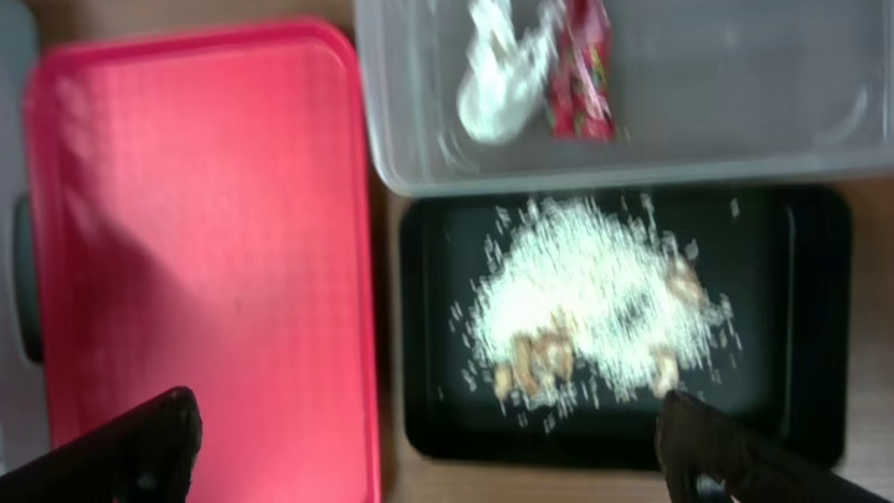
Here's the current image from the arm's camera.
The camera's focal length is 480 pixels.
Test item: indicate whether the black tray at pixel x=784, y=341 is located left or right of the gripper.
right
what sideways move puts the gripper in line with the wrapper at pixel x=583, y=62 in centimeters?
right by 10.0
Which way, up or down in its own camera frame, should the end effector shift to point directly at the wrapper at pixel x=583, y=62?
up
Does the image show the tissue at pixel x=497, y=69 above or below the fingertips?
above
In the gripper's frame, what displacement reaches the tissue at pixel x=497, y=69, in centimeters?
right by 4.3, up by 4.2 and forward by 24.7
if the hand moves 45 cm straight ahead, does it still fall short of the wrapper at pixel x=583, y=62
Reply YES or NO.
NO
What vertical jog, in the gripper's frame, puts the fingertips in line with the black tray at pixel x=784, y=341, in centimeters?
down by 12.3
